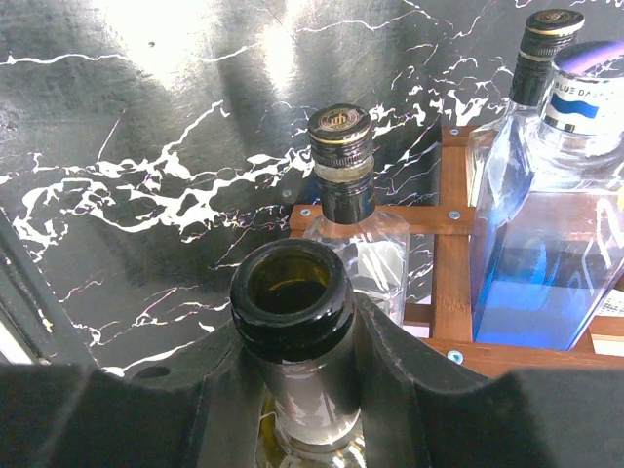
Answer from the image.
(1) Camera distance of point 56,327? Report lengths in mm. No need to be exact. Answer in JSON.
Solution: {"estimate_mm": 250}
(2) Where along the depth axis is point 105,382, counting from the camera? Report lengths in mm. No need to be exact. Answer in JSON.
Solution: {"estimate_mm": 33}
(3) Depth estimate for point 96,139, please. Report lengths in mm. No need to be exact. Answer in JSON.
Solution: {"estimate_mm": 194}
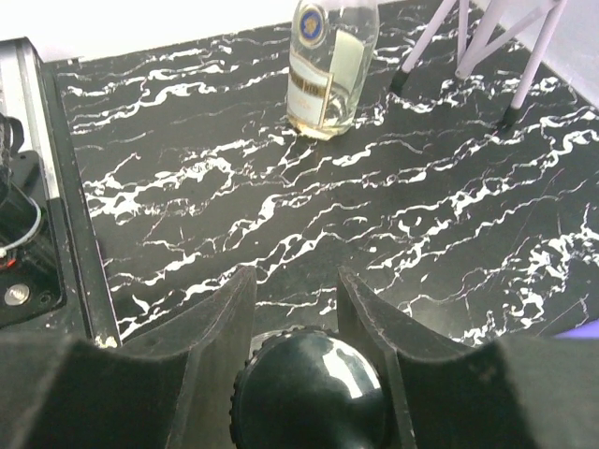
(4) Camera distance of point 103,153? Report lengths in mm. No need to be exact. Answer in JSON.
Solution: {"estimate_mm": 423}
(5) Where along the depth axis is point 239,314, counting from the camera? Report lengths in mm. No need to be exact. Answer in JSON.
Solution: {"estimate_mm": 102}
(6) Depth estimate for point 0,319, please. Report lengths in mm. No need to be exact. Answer in JSON.
Solution: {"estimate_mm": 318}
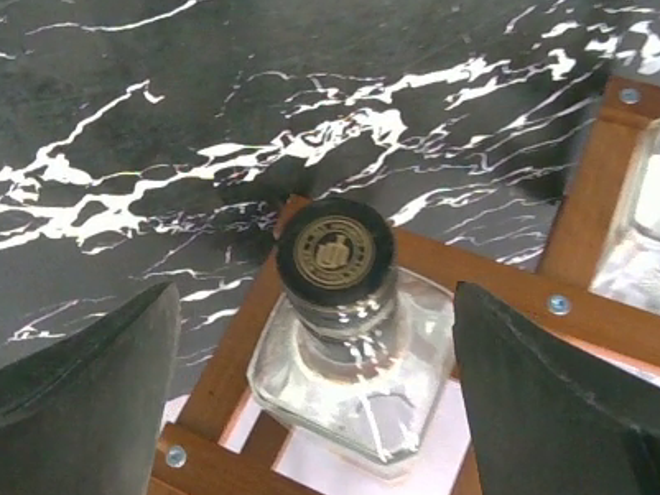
(7) Camera distance of point 568,290? Report lengths in mm. No need to be exact. Answer in JSON.
Solution: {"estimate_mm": 248}
(8) Where along the depth axis is point 199,367, counting from the camera? Report lengths in mm. No need to be exact. Answer in JSON.
Solution: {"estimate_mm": 412}
(9) Depth estimate for point 89,268, please. Report lengths in mm. No need to be exact. Answer in JSON.
Solution: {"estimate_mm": 272}
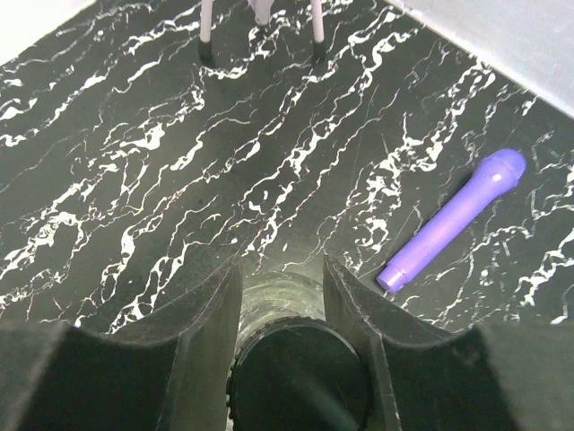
(10) Camera distance of point 71,49? Report lengths in mm. No need to be exact. Answer in JSON.
Solution: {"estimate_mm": 487}
(11) Where along the depth axis is point 104,179, counting from the camera? Report lengths in mm. No need to be exact. Answer in JSON.
Solution: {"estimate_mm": 426}
(12) Depth estimate for point 103,232, please. Report lengths in mm. No need to be exact. Answer in JSON.
Solution: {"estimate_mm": 405}
